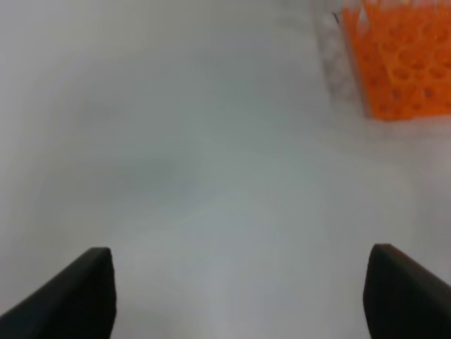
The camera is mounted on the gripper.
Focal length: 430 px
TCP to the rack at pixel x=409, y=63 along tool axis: 32.4 centimeters
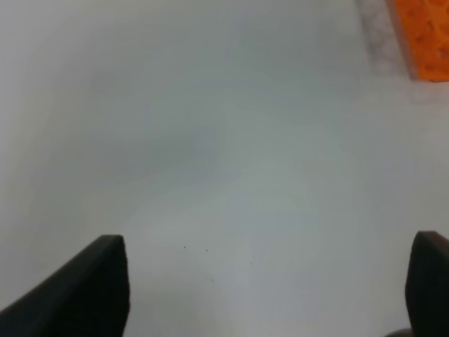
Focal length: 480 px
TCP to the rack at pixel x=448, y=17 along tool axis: 32.5 centimeters
